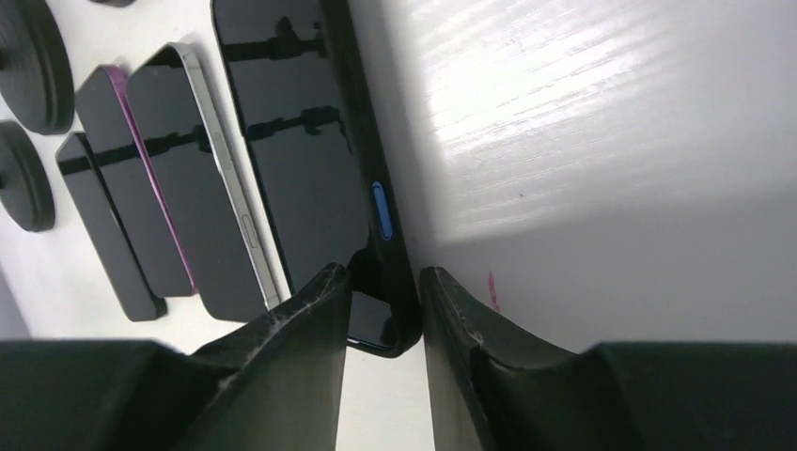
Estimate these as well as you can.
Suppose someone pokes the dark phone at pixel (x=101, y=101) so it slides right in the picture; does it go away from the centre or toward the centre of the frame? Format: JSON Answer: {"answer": "toward the centre"}
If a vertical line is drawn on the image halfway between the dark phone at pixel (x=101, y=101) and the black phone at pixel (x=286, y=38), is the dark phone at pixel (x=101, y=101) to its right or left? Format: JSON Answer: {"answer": "left"}
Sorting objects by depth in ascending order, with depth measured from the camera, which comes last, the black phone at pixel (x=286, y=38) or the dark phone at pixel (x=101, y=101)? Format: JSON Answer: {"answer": "the dark phone"}
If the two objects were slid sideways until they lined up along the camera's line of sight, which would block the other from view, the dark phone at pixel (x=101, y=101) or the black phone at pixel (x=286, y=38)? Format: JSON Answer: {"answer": "the black phone"}
